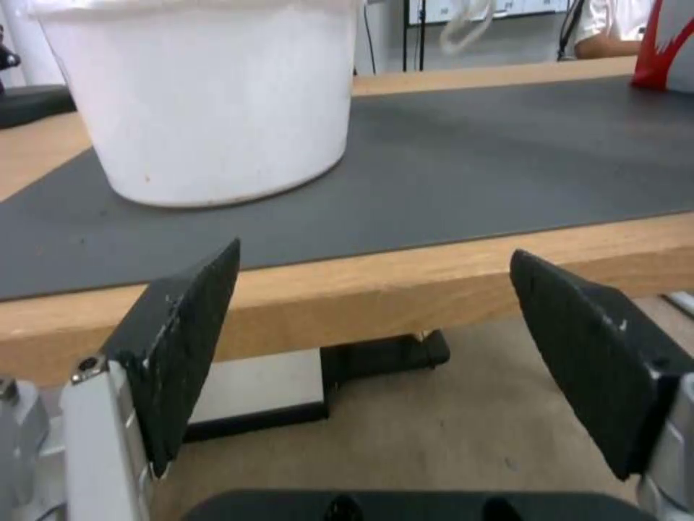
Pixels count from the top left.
How much is the distance from the bowl near (203, 102) to pixel (150, 72) (centimeters)?
Answer:
2.7 cm.
What's the z-distance of the bowl near (203, 102) from the camera (centimeters)?
Answer:
19.0 cm.
Determine whether pixel (547, 266) is positioned farther from the camera than pixel (103, 82). Answer yes or no.
Answer:
No.
Find the depth of pixel (239, 286). (Unit: centimeters)
Answer:
16.5 cm.
How far is pixel (187, 342) from where the picture was taken (centimeters)?
Answer:
9.1 cm.
Range to pixel (150, 72) (centimeters)?
Answer:
18.0 cm.
